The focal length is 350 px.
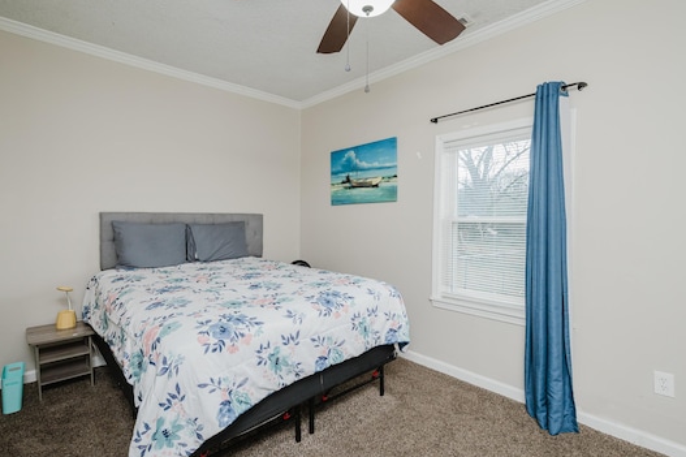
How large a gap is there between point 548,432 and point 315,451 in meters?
1.38

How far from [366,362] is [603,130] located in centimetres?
200

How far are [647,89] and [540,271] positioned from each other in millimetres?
1146

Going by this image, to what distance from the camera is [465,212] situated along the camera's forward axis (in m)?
2.92

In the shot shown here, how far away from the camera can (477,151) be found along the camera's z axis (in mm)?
2844

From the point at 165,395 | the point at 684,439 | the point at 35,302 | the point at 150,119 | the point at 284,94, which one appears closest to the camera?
the point at 165,395

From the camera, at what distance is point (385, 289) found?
7.90ft

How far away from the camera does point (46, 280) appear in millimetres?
2629

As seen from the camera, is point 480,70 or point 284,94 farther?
point 284,94

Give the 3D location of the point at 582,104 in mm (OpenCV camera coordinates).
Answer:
(1459, -756, 2282)

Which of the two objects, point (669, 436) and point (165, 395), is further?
point (669, 436)

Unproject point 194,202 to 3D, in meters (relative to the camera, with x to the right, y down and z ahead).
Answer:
(-1.50, -0.26, 3.48)

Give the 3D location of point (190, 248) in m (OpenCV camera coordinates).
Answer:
(-1.43, 0.18, 3.22)

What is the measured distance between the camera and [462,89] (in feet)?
9.33

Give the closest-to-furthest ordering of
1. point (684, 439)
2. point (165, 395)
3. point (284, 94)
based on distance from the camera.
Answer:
point (165, 395)
point (684, 439)
point (284, 94)

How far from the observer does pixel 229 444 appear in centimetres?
190

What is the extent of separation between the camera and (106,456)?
5.80 feet

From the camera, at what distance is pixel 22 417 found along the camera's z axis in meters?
2.08

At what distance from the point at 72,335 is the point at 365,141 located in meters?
2.95

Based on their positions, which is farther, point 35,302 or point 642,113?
point 35,302

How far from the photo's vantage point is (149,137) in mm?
3169

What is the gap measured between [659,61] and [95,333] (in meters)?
3.92

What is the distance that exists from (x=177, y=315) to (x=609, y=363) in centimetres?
246
